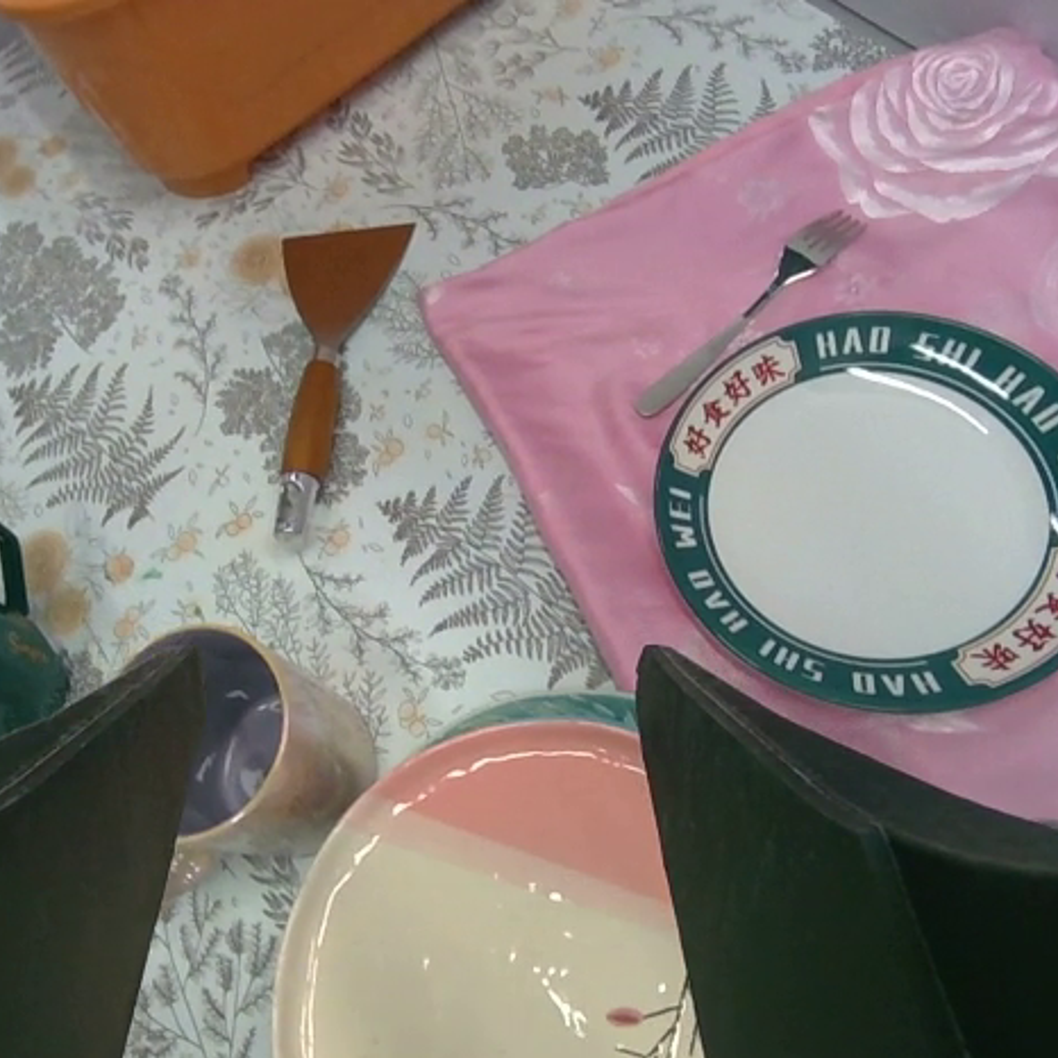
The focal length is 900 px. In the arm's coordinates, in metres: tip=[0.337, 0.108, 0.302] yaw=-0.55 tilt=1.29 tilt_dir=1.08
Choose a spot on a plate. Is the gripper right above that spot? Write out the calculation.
Plate: at (895, 505)
Spot straight below the gripper: (549, 825)
Gap right in the picture ~ 0.165 m
Gap up in the picture ~ 0.144 m
Picture right, in the arm's axes = (cos(yaw), sin(yaw)) = (cos(-0.55), sin(-0.55)) = (0.853, -0.523)
Picture up, in the arm's axes = (-sin(yaw), cos(yaw)) = (0.523, 0.853)
Move = gap right * picture right + gap up * picture up = 0.165 * (0.853, -0.523) + 0.144 * (0.523, 0.853) = (0.216, 0.037) m
Target = tip + move = (0.337, 0.108) + (0.216, 0.037) = (0.553, 0.145) m
Distance to move = sqrt(0.216**2 + 0.037**2) = 0.219 m
Lined up (within 0.02 m)? 0.219 >= 0.02, so no
